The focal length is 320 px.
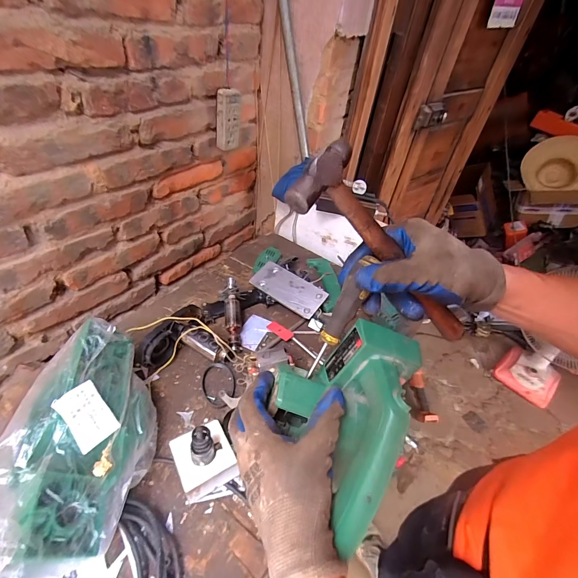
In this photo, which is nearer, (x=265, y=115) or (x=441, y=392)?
(x=265, y=115)

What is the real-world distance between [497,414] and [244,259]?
4.475 feet

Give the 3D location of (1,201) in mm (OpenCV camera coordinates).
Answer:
(-474, -143, 524)

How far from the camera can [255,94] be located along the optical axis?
0.890 meters

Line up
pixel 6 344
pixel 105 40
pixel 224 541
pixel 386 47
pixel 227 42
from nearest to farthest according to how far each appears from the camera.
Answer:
1. pixel 224 541
2. pixel 105 40
3. pixel 6 344
4. pixel 227 42
5. pixel 386 47

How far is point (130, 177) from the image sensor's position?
697mm

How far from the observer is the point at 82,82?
0.551 m

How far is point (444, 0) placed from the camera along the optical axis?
2.438 feet

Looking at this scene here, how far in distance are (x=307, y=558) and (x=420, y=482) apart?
1263 mm

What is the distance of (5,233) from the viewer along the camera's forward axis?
56.0 cm

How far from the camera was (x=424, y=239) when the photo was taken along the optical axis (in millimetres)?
295

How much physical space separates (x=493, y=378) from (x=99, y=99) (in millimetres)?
1832

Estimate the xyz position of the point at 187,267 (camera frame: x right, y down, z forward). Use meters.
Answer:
(-0.309, -0.067, 0.971)

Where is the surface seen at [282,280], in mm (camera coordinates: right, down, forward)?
(-15, -19, 709)

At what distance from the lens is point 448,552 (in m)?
0.354

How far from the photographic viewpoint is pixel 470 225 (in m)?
2.031

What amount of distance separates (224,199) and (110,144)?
38.2cm

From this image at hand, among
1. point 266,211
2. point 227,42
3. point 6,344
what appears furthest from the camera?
point 266,211

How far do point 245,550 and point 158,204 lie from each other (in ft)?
2.359

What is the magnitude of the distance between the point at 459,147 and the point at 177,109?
111.2 cm

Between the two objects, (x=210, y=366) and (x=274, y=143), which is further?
(x=274, y=143)

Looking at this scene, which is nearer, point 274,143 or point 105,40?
point 105,40

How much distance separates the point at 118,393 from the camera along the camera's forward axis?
1.467 feet
